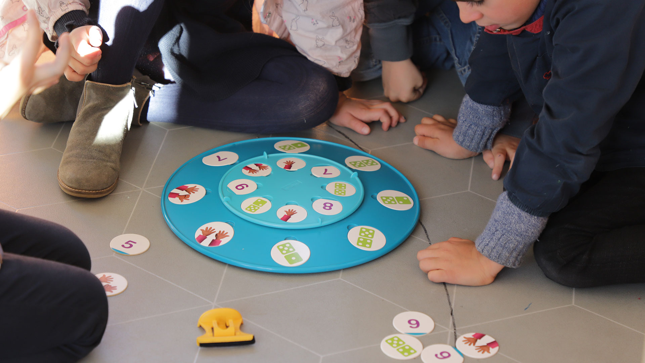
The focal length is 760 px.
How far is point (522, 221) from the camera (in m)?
0.989
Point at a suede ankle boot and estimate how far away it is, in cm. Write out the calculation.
Location: (96, 140)
Endpoints: (80, 196), (112, 84)
Size in the image = √((112 − 80)² + (196 − 84)²) = 116 px
Actual size ≈ 18.6 cm
Depth = focal length × actual size / size in the image = 760 × 18.6 / 116 = 121.9 cm
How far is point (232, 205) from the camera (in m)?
1.143
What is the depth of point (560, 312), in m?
1.013
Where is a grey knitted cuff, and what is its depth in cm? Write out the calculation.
Location: (509, 233)
Endpoints: (491, 259), (524, 211)
Size in the image = √((524 − 491)² + (259 − 211)²) = 58 px
Actual size ≈ 7.7 cm
Depth = focal length × actual size / size in the image = 760 × 7.7 / 58 = 100.9 cm
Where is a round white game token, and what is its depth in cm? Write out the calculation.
Location: (441, 354)
Endpoints: (421, 353), (463, 357)
Size in the image = √((463 − 421)² + (357 − 353)²) = 42 px
Actual size ≈ 5.3 cm
Depth = focal length × actual size / size in the image = 760 × 5.3 / 42 = 95.9 cm
